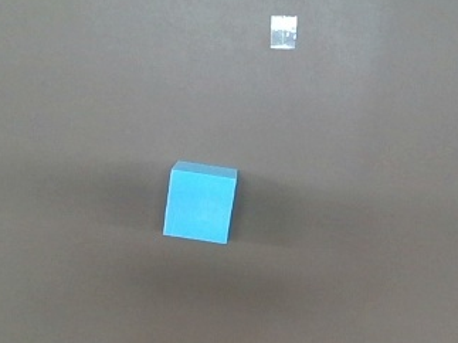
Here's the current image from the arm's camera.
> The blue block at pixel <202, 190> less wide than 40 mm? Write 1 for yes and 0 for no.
0
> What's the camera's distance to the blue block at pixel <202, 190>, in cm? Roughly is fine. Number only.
50
